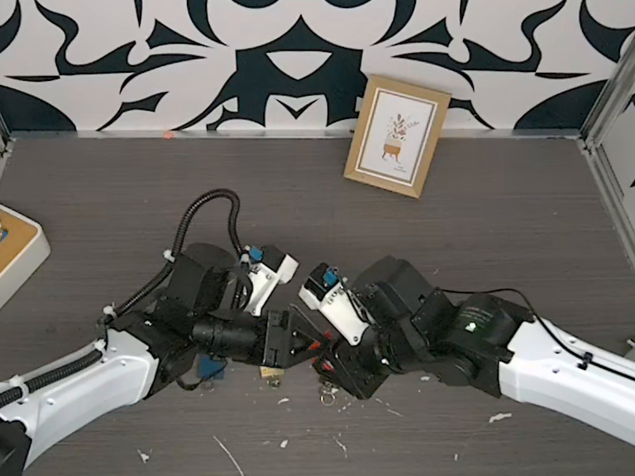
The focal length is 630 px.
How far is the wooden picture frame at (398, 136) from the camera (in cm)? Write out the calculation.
Endpoints: (384, 191), (411, 82)
Actual span ~ 20.1 cm
Span in the image = sqrt((411 - 384)**2 + (191 - 82)**2) = 112 px
Depth = focal length * actual span / span in the image = 630 * 20.1 / 112 = 113.1 cm
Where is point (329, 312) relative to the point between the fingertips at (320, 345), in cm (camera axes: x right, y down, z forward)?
0.4, -5.7, -8.3
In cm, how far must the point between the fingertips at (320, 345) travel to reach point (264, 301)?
10.7
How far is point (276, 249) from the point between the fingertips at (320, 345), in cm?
13.5
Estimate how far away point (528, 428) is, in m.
0.879
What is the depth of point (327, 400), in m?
0.902
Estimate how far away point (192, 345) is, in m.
0.668
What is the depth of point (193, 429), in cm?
88.1
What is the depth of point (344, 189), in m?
1.159
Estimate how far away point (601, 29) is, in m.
1.115
